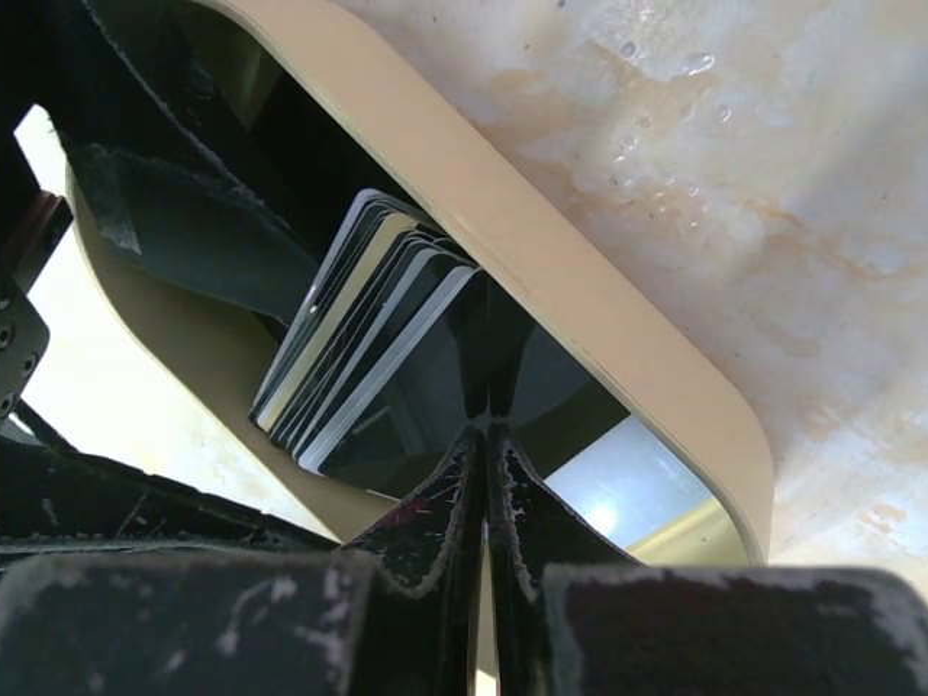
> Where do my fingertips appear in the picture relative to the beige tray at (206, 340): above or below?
Below
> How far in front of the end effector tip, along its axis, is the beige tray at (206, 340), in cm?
4.1
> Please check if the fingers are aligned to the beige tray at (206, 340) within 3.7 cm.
No
